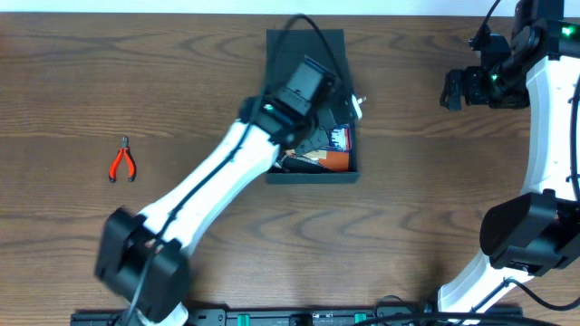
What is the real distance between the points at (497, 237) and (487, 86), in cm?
27.7
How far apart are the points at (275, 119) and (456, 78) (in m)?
0.357
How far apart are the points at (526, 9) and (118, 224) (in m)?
0.619
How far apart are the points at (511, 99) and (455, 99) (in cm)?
8.8
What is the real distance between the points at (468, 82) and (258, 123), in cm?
37.9
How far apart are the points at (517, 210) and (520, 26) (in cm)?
29.7
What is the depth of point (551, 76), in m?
0.494
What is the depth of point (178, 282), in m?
0.450
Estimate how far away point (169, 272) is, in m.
0.409
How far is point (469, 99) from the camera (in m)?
0.677
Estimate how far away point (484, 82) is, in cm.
67.1
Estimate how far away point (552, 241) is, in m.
0.492
